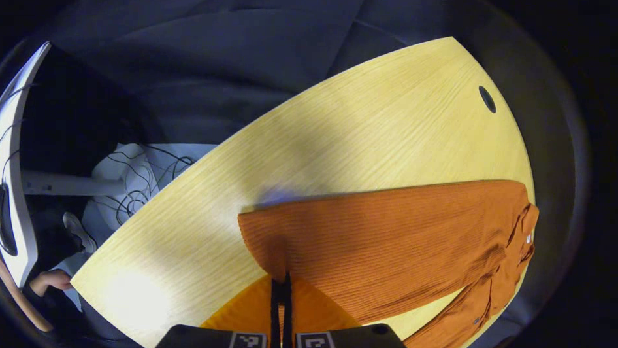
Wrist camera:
Query: Estimate the distance between the camera and the cardigan at pixel <390, 246>. Give it in centimetres.
Result: Roughly 14.1 cm.
Query: Estimate depth: pixel <251, 139>. Give it in centimetres.
Result: Roughly 12.7 cm.
Query: Tell me how far it is between the cardigan at pixel <390, 246> and pixel <264, 180>. Give it in centimetres.
Result: Roughly 10.8 cm.
Query: Estimate how far from the lens pixel <253, 169> is. Give it in centimetres.
Result: Roughly 12.6 cm.
Query: How far is it from pixel <190, 98> over to pixel <253, 169>, in centimetres?
Result: Roughly 79.2 cm.
Query: From where the camera is, is pixel <190, 98> the more distant one compared to pixel <330, 175>?
Result: Yes.
Query: Which is closer to the camera if you compare pixel <264, 180> and pixel <364, 87>?
Result: Pixel <264, 180>.
